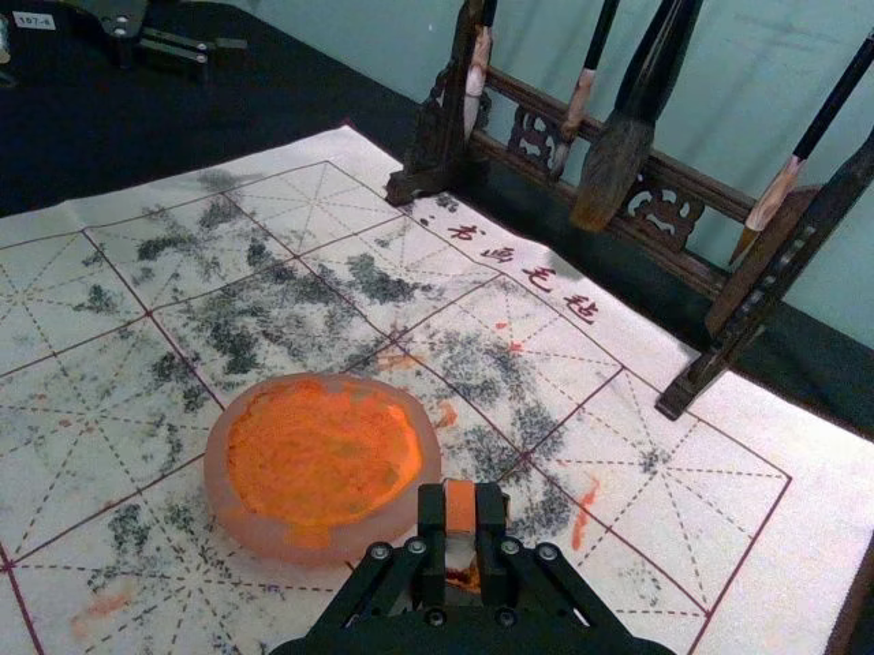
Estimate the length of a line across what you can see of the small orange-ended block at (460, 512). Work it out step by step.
Real size ≈ 1.5 cm
Endpoints: (459, 480), (461, 535)
Size in the image = √((461 − 459)² + (535 − 480)²) = 55 px
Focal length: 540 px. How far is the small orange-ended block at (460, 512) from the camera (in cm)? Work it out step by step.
Depth = focal length × real size / size in the image = 540 × 1.5 / 55 = 14.7 cm
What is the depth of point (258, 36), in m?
0.667
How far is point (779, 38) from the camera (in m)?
0.341
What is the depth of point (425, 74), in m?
0.558
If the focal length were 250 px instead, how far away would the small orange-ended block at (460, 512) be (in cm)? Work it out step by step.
Depth = focal length × real size / size in the image = 250 × 1.5 / 55 = 6.8 cm
